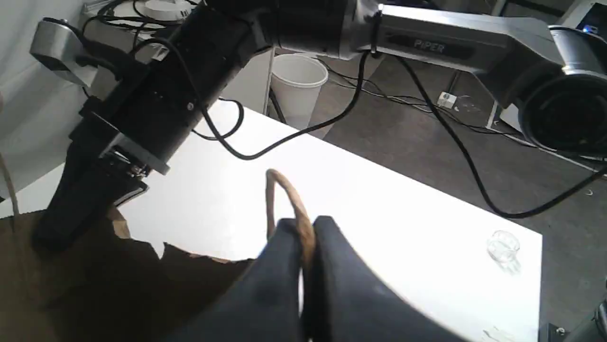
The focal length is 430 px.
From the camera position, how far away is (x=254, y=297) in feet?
0.25

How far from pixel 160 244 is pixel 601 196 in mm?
2285

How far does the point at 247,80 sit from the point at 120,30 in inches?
18.43

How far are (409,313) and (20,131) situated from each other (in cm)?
147.4

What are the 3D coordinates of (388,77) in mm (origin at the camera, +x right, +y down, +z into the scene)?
(590, -449, 2812)

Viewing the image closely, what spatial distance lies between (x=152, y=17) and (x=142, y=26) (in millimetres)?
77

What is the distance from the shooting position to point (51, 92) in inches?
53.85

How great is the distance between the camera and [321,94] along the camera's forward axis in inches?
98.90

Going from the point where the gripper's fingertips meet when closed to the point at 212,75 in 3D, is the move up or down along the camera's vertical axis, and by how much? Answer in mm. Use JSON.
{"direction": "up", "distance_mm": 84}

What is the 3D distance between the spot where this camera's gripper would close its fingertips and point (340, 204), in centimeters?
57.5

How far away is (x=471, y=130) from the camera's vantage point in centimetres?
244.4

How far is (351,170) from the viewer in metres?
0.76

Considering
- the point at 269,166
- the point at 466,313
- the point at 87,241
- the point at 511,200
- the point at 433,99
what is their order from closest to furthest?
the point at 87,241
the point at 466,313
the point at 269,166
the point at 511,200
the point at 433,99

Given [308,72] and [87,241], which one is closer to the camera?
[87,241]

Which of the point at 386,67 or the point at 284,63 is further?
the point at 386,67

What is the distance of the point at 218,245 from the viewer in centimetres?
59.3

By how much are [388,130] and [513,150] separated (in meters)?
0.70

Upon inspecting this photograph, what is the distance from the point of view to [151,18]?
1.44m

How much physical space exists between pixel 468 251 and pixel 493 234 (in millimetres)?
61

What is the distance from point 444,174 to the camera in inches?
82.55

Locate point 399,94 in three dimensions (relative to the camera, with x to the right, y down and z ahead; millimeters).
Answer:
(627, -318, 2653)

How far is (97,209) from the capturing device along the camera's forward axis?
302 mm

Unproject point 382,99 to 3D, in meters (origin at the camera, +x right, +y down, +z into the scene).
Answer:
(0.511, -0.281, 2.583)

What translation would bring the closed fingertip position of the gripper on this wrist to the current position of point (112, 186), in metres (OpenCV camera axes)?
(-0.131, -0.001, 0.178)

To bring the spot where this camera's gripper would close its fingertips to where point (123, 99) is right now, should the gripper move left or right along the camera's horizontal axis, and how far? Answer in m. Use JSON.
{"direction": "left", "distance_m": 0.127}

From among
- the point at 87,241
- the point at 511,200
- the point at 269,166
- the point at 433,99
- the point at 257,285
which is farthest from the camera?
the point at 433,99

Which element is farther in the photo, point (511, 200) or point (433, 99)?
point (433, 99)
